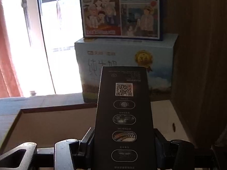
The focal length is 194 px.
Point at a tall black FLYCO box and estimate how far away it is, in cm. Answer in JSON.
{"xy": [124, 127], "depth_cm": 12.2}
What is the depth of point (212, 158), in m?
0.078
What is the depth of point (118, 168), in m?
0.098
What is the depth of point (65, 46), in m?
1.641
